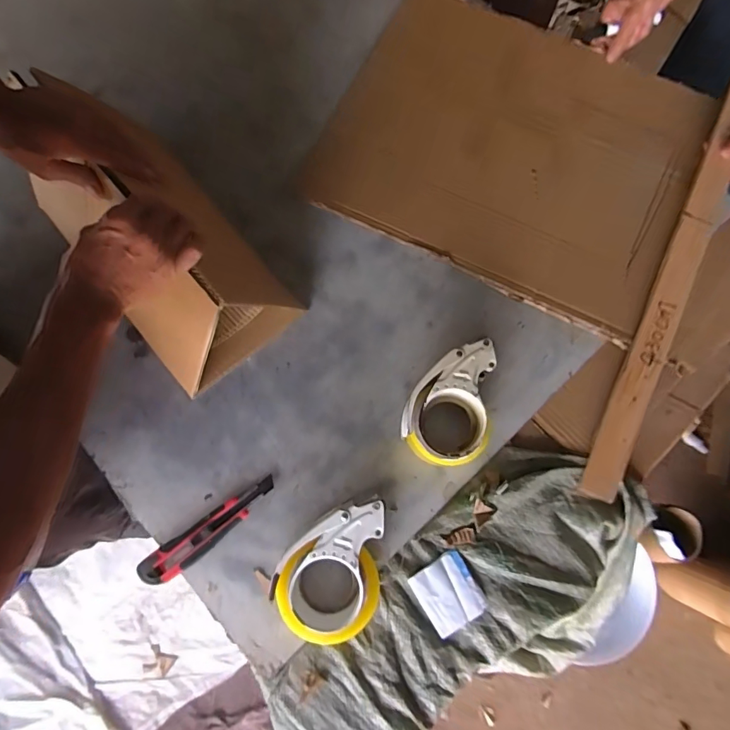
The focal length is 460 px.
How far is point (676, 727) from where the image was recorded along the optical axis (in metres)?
1.187

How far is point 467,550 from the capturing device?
552 millimetres

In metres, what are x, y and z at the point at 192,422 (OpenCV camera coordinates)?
(-0.225, 0.074, 0.592)

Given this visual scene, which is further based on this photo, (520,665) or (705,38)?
(705,38)

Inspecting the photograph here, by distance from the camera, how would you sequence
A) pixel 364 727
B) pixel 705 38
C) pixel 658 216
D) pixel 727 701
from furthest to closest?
pixel 727 701
pixel 705 38
pixel 658 216
pixel 364 727

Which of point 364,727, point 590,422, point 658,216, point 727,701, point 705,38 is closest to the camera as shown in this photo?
point 364,727

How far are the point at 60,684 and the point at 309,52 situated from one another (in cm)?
152.6

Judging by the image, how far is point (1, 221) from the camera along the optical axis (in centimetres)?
65.0

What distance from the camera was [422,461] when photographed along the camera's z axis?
574 millimetres

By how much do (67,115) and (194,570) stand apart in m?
0.527

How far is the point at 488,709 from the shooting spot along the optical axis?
47.26 inches

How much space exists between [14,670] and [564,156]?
1.647 metres

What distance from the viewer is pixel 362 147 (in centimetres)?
70.2

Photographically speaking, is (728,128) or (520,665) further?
(520,665)

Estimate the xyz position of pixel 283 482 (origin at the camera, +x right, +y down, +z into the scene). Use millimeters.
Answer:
(-101, 146, 567)

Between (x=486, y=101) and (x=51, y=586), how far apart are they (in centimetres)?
147.3

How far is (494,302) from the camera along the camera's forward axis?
631mm

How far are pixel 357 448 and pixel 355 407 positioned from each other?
0.170 feet

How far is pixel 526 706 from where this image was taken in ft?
3.975

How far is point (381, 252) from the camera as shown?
0.652 meters

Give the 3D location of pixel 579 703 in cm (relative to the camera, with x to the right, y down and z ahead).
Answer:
(57.2, 90.3, 121.3)

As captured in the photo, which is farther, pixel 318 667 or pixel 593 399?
pixel 593 399

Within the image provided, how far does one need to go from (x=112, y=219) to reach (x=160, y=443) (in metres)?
0.289
